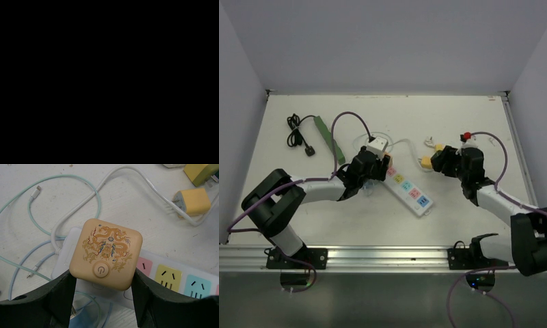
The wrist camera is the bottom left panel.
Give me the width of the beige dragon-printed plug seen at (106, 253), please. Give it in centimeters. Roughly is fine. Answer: 5 cm
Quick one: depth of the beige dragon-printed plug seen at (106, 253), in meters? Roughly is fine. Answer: 0.11 m
